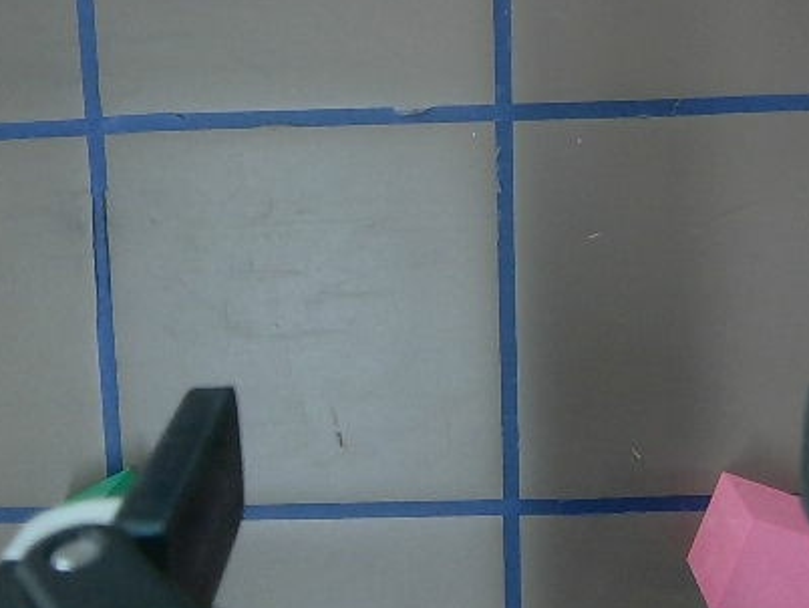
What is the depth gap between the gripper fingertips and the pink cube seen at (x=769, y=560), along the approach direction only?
0.304 meters
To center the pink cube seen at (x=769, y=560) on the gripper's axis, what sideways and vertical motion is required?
0.150 meters to the right, then 0.232 meters down
